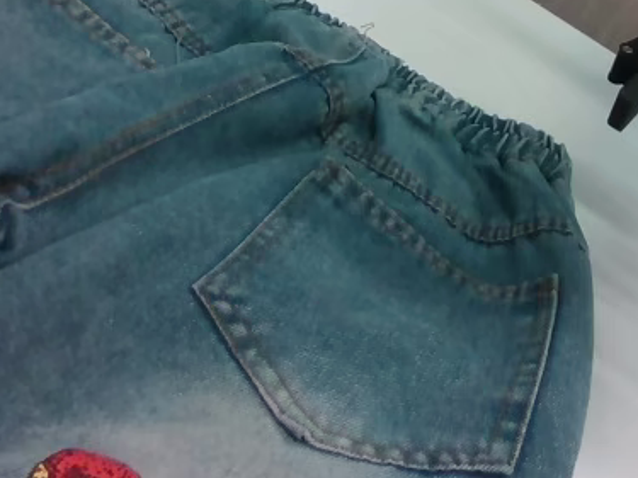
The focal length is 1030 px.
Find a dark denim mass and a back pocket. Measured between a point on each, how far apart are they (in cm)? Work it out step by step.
Dark denim mass: at (208, 252), depth ≈ 32.5 cm
Back pocket: at (388, 358), depth ≈ 33.8 cm
Gap in the image plane ≈ 6.7 cm
Depth gap = 33.8 - 32.5 = 1.3 cm
Straight-line distance = √(gap in the image plane² + depth gap²) = √(6.7² + 1.3²) = 6.8 cm
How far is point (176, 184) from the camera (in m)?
0.344
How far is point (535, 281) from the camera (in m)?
0.397
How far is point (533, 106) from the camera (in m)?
0.609
